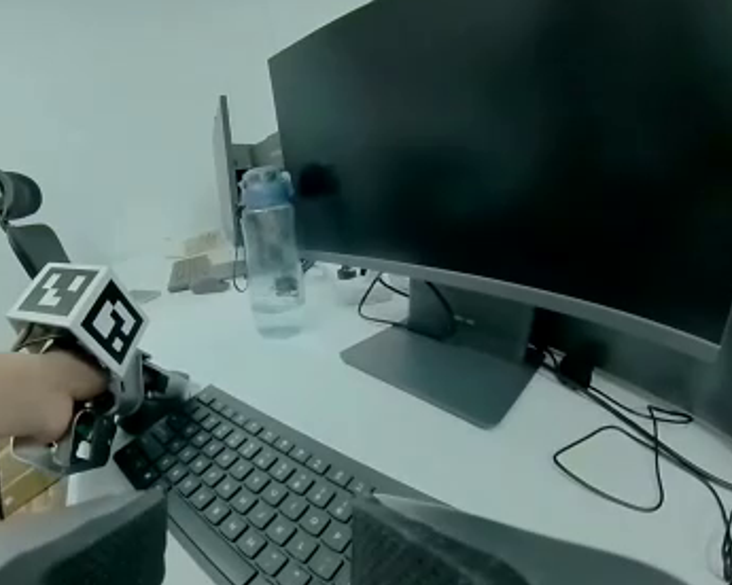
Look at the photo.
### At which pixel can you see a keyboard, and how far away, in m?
(266, 501), 0.19 m

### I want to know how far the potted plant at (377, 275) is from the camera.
Not visible.

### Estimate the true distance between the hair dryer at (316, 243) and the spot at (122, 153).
Not in this picture.

